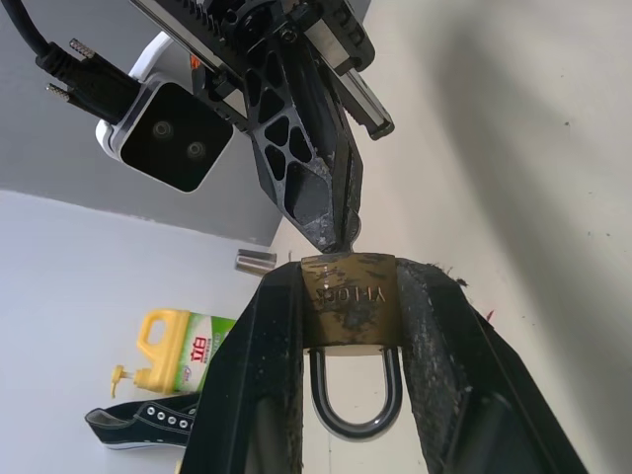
[request] What's the depth to pixel column 324, row 56, in centimetres?
[reply] approximately 13.0 centimetres
[request] need distance pixel column 324, row 56 to pixel column 317, row 53
In centimetres, please.
[reply] approximately 0.4 centimetres
[request] Which is further into the scene, pixel column 317, row 53 or pixel column 529, row 393?
[reply] pixel column 317, row 53
[request] So which is further, pixel column 490, row 327 or pixel column 464, row 219?
[reply] pixel column 464, row 219
[request] When you look at this photo, can you tell me which of the two, pixel column 345, row 334 or pixel column 510, row 97, is positioned farther away from the camera that took it?
[reply] pixel column 510, row 97
